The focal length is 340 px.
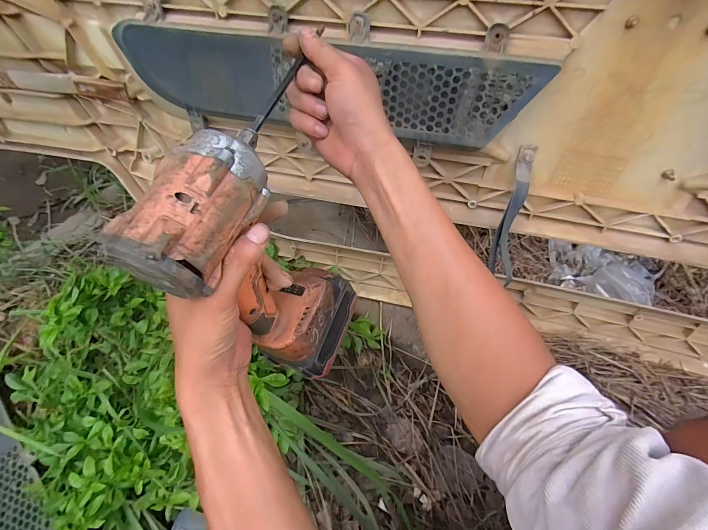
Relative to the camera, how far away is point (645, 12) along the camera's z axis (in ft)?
1.110

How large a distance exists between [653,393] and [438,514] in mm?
385

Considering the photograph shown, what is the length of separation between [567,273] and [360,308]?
41.0 cm

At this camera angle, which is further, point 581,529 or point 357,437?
point 357,437

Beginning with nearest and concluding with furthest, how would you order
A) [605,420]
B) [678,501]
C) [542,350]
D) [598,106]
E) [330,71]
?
1. [678,501]
2. [605,420]
3. [542,350]
4. [330,71]
5. [598,106]

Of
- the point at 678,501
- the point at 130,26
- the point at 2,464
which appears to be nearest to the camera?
the point at 678,501

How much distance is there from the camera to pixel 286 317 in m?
0.333

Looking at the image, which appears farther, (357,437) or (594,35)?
(357,437)

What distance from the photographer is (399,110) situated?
428 millimetres

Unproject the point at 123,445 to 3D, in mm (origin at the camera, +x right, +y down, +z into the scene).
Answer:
(-309, 241, 454)

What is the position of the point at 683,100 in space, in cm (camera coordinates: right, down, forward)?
(36.9, -18.4, 38.1)

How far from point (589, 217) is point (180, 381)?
0.539 metres

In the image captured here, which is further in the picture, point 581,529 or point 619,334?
point 619,334

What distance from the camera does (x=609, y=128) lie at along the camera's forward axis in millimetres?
411

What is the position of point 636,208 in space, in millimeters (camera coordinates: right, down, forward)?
(381, -77, 459)

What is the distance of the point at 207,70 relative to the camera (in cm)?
45.8

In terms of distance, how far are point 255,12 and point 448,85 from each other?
25.9 centimetres

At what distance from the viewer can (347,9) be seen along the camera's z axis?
0.401 m

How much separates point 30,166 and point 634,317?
5.882 ft

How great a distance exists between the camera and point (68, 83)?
20.19 inches

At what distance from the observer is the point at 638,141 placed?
0.415 metres

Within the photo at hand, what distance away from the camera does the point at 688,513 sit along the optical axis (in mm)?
145

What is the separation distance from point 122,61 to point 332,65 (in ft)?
1.339
